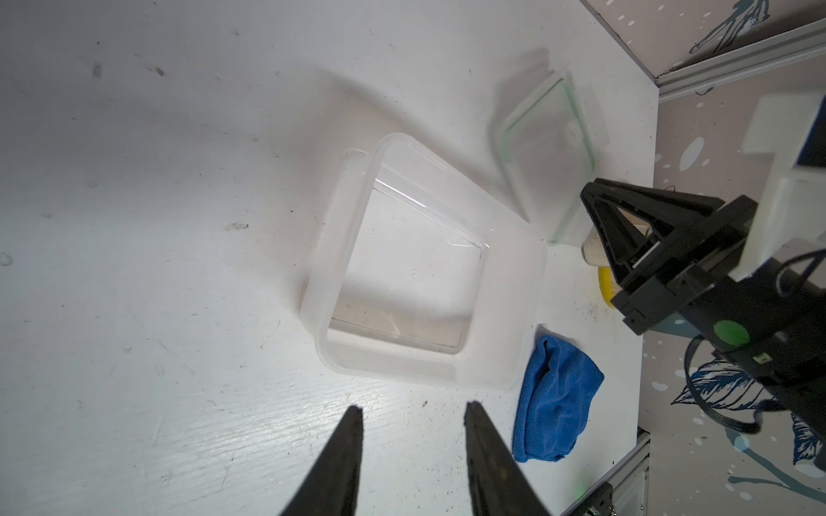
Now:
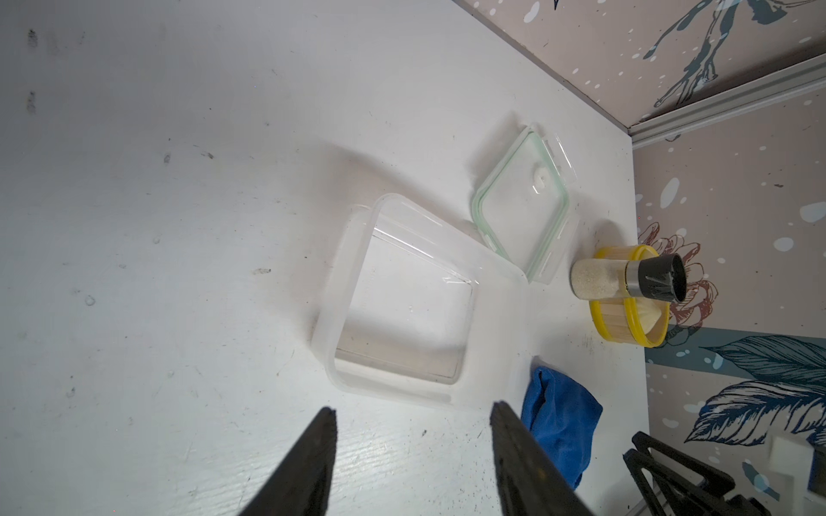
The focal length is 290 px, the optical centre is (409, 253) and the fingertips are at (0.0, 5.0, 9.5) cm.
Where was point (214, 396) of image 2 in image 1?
[184, 373]
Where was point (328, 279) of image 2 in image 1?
[319, 238]
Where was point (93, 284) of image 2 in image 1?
[8, 239]
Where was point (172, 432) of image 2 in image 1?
[135, 414]
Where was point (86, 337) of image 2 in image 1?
[6, 306]
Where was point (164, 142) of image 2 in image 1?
[91, 48]
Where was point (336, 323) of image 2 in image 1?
[329, 290]
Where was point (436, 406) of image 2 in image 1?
[438, 378]
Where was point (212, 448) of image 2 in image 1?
[186, 429]
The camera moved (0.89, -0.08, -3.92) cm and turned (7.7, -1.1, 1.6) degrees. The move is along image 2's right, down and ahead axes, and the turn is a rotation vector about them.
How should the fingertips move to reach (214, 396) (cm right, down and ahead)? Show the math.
Match in image 1: (184, 373)
Lens distortion: small
Corrected for the turn = (184, 373) rotated by (-7.7, 1.1, -1.6) degrees = (182, 426)
Parallax in x = 182 - 214 = -32 px
Pixels from centre = 182 - 409 = -227 px
Depth = (focal length * move right - pixels from centre * move ahead) / parallax = (290 * 0.89 - (-227) * (-3.92)) / (-32) = (258.1 - 889.84) / (-32) = -631.74 / (-32) = 19.7 cm
Right of the camera: about -13.3 cm
Down from the camera: about 9.2 cm
From the fingertips = (right, down, depth) - fingertips = (-13.3, 9.2, 19.7) - (0.0, 5.0, 9.5) = (-13.3, 4.2, 10.2) cm
Is that point where the fingertips would close? no
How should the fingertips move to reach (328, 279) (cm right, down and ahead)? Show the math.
Match in image 1: (319, 238)
Lens distortion: small
Corrected for the turn = (319, 238) rotated by (-7.7, 1.1, -1.6) degrees = (325, 279)
Parallax in x = 325 - 328 = -3 px, too small to triangulate
Depth: about 25.4 cm
Right of the camera: about -7.2 cm
Down from the camera: about 2.1 cm
From the fingertips = (right, down, depth) - fingertips = (-7.2, 2.1, 25.4) - (0.0, 5.0, 9.5) = (-7.2, -2.9, 15.9) cm
Is that point where the fingertips would close? no
